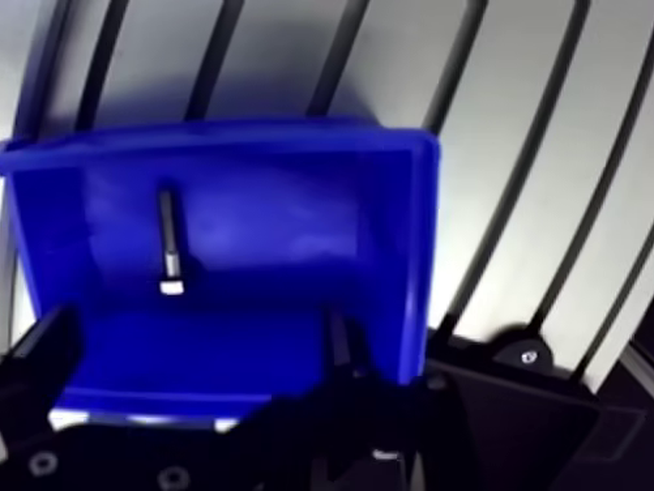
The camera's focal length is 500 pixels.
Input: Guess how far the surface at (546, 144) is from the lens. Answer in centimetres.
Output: 22.2 centimetres.
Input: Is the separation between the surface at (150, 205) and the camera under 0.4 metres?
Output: Yes.
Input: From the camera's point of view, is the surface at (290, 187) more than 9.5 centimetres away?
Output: Yes.
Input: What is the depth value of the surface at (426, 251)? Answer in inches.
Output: 6.1 inches.
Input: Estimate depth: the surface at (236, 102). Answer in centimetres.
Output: 20.8 centimetres.
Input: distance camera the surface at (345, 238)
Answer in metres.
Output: 0.230 metres.
